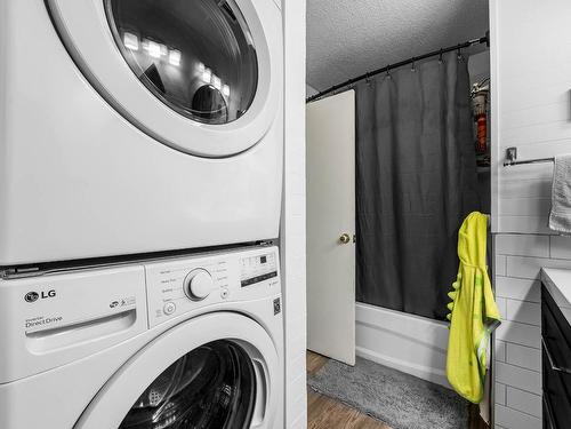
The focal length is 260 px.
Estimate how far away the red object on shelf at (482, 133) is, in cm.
146.6
